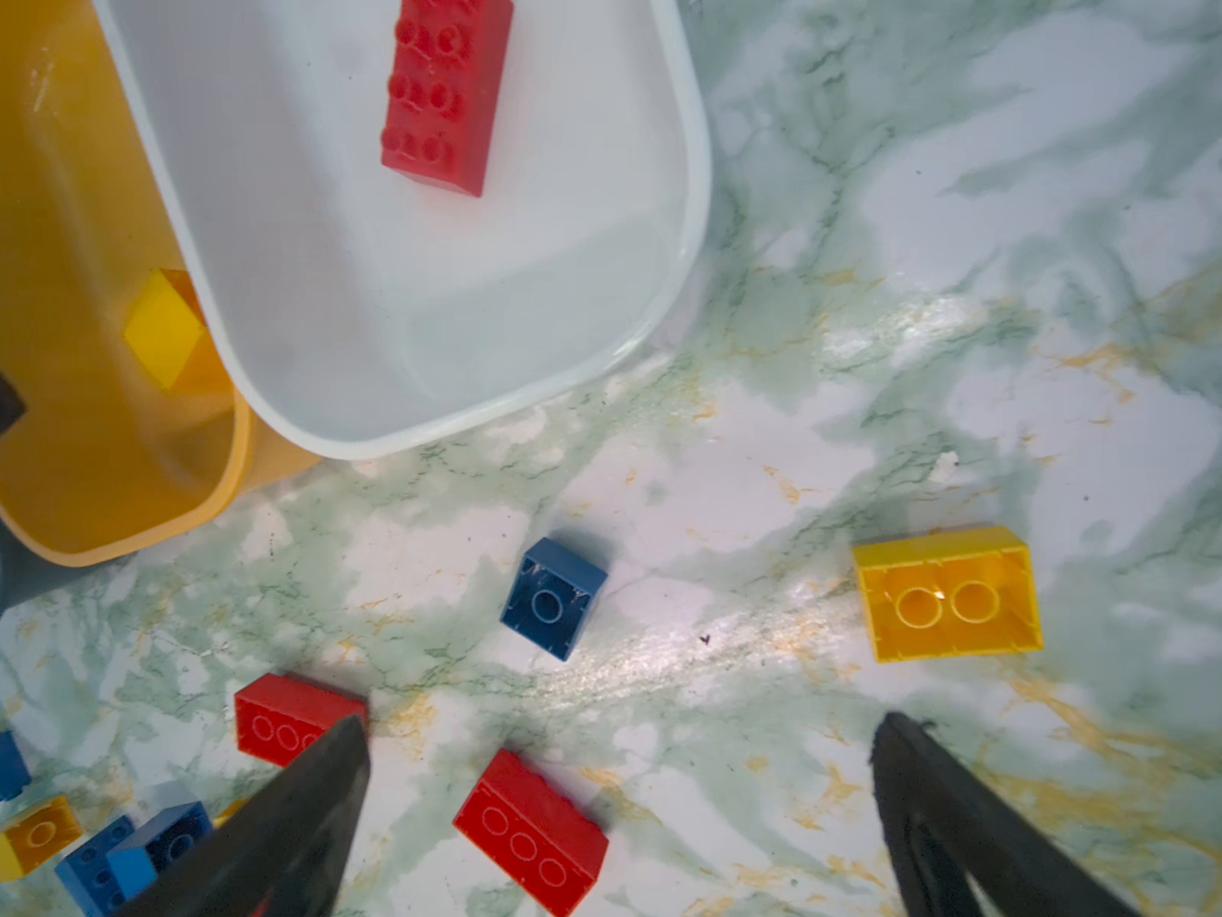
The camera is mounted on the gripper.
The side of the image the yellow brick at pixel (x=949, y=585) must move toward to reach the blue brick at pixel (x=554, y=591) is the left.
In camera directions, the long red lego at pixel (x=518, y=819) must be moved to the yellow brick at pixel (x=949, y=585) by 14.8 centimetres to the right, 11.2 centimetres up and 6.3 centimetres back.
For the long red lego at pixel (x=518, y=819) versus the blue brick at pixel (x=554, y=591) in the camera frame, the vertical direction is down.
